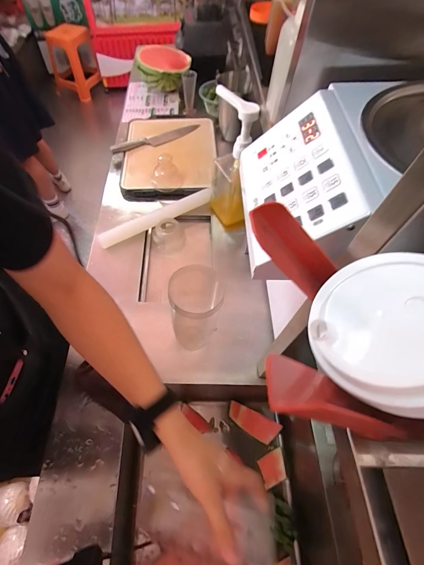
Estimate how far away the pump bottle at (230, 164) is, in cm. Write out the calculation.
Edge pixels: (237, 94), (230, 229)
Actual size ~ 32.3 cm
Apparent size = sqrt((237 - 230)**2 + (229 - 94)**2) = 135 px
Focal length ~ 280 px
Distance = focal length * actual size / apparent size = 280 * 32.3 / 135 = 67.0 cm
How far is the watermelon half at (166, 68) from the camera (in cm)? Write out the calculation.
Edge pixels: (134, 65), (191, 65)
Actual size ~ 21.4 cm
Apparent size = 191 - 134 = 57 px
Distance = focal length * actual size / apparent size = 280 * 21.4 / 57 = 105.1 cm
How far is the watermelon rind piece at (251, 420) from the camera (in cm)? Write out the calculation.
Edge pixels: (228, 408), (277, 435)
Actual size ~ 13.2 cm
Apparent size = sqrt((277 - 228)**2 + (435 - 408)**2) = 56 px
Distance = focal length * actual size / apparent size = 280 * 13.2 / 56 = 66.0 cm
